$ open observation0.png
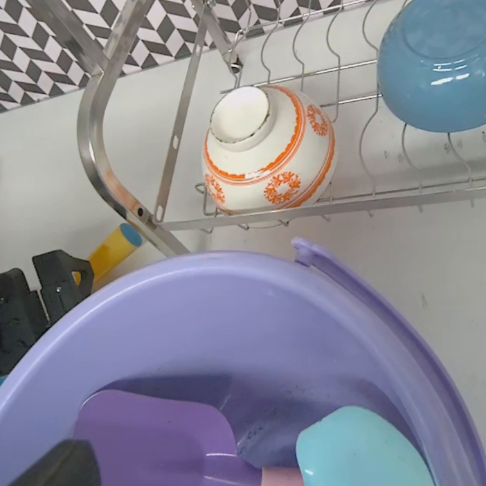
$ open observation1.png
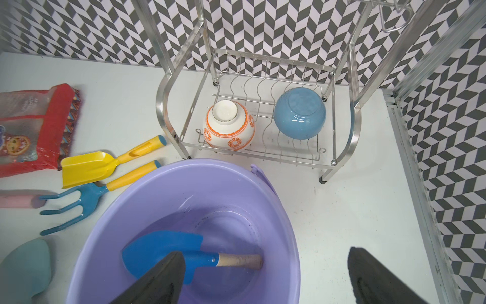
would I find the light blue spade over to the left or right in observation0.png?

right

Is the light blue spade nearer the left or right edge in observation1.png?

left

